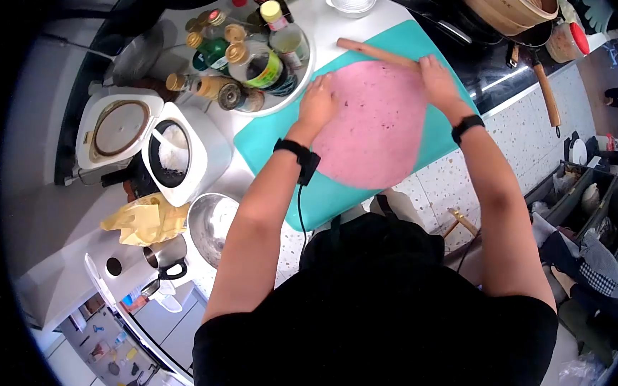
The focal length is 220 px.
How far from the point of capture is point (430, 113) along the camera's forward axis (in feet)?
1.49

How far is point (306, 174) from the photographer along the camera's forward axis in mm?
423

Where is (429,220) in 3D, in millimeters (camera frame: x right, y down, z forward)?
(817, 191, 1324)

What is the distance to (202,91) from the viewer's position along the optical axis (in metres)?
0.40

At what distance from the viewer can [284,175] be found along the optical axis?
34.6 centimetres

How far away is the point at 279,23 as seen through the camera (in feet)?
0.94

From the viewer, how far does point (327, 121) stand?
413mm

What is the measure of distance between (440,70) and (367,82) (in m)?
0.18

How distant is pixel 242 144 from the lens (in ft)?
1.91

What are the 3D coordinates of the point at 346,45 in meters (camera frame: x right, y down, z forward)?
(0.082, -0.358, 0.441)

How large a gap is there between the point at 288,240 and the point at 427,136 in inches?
49.77

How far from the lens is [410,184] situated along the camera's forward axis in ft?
4.26

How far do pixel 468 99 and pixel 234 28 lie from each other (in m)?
0.54

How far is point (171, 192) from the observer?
1.647ft

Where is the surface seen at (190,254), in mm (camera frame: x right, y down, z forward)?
(-480, 243, 765)
